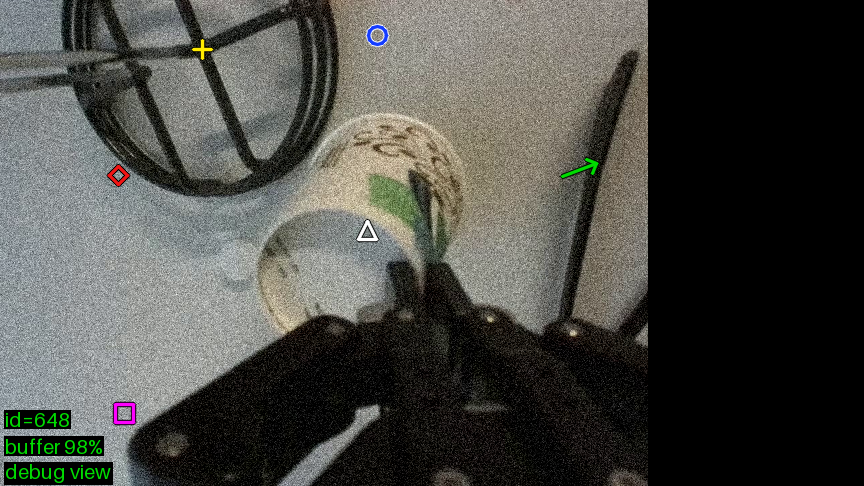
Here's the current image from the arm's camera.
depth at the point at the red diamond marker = 36 cm
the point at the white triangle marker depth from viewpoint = 17 cm
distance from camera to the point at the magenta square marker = 45 cm
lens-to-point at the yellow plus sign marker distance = 26 cm
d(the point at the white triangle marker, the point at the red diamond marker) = 25 cm
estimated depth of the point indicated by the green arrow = 24 cm
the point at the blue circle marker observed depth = 27 cm
